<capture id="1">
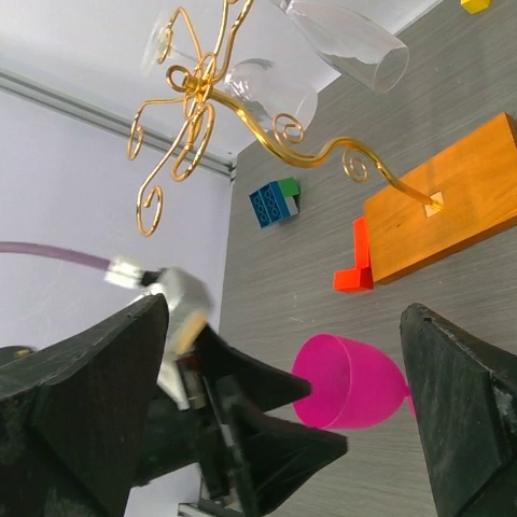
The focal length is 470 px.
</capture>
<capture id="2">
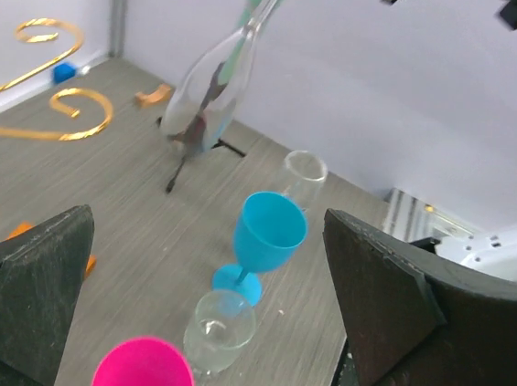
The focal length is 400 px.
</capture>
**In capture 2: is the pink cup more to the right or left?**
Left

